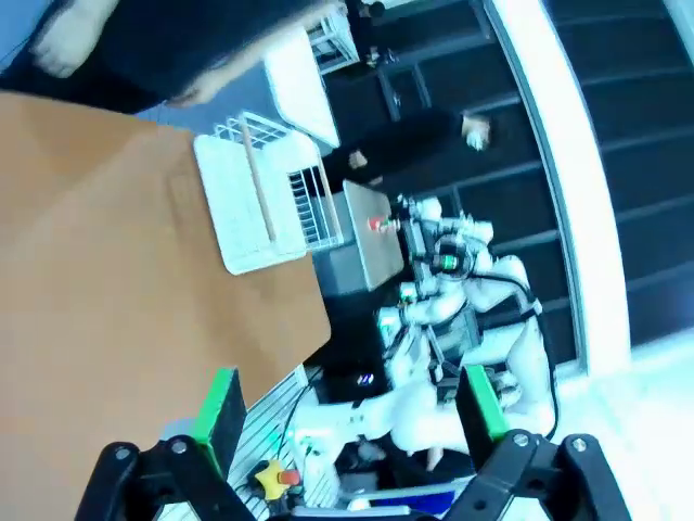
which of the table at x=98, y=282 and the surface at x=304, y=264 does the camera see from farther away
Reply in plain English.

Of the table at x=98, y=282 and the surface at x=304, y=264, the one with the larger depth is the surface at x=304, y=264.

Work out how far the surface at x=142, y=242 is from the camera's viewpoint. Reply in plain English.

The photo places the surface at x=142, y=242 at a depth of 58.5 cm.

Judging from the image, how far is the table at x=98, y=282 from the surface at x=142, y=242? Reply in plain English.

The actual distance between the table at x=98, y=282 and the surface at x=142, y=242 is close to 12.2 cm.

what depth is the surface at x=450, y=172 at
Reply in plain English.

The camera is separated from the surface at x=450, y=172 by 474.0 cm.

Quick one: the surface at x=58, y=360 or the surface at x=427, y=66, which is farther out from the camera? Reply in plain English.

Depth comparison of the surface at x=427, y=66 and the surface at x=58, y=360: the farther is the surface at x=427, y=66.

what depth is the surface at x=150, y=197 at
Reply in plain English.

By my estimate, the surface at x=150, y=197 is 62.0 cm from the camera.

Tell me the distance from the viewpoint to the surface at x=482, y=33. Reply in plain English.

The distance between the lens and the surface at x=482, y=33 is 426.4 cm.

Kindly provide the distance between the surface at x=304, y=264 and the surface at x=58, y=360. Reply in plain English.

Going straight from the surface at x=304, y=264 to the surface at x=58, y=360 covers 83.7 cm.

